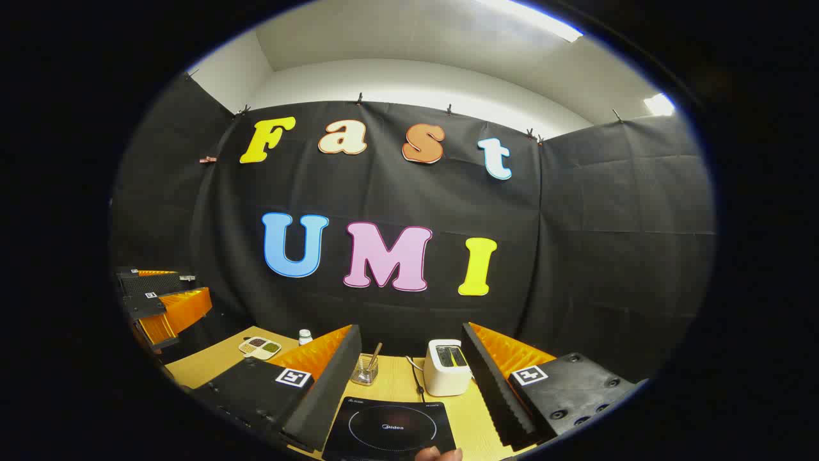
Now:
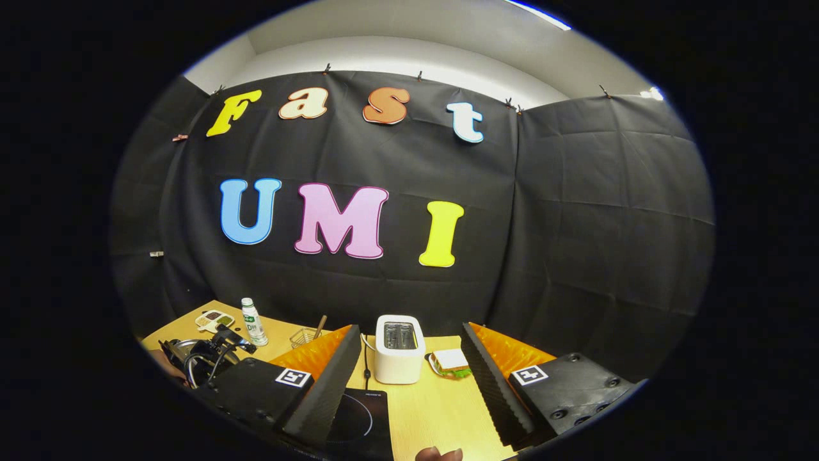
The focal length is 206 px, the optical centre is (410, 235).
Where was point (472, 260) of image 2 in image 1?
[503, 288]
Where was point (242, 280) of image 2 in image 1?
[286, 308]
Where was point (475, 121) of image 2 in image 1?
[503, 158]
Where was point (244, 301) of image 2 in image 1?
[302, 332]
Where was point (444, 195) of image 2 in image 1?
[479, 231]
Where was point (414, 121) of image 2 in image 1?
[450, 160]
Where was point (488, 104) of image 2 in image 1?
[513, 137]
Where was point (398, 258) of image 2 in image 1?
[439, 290]
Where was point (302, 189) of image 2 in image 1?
[350, 228]
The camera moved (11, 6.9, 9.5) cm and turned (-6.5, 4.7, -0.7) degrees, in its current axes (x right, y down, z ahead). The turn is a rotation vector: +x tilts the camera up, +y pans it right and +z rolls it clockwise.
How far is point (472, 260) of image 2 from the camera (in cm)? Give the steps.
In image 1: (503, 288)
Lens distortion: too large to triangulate
Estimated depth ≈ 91.7 cm
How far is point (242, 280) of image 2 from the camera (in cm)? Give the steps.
In image 1: (286, 308)
Lens distortion: too large to triangulate
Estimated depth ≈ 69.8 cm
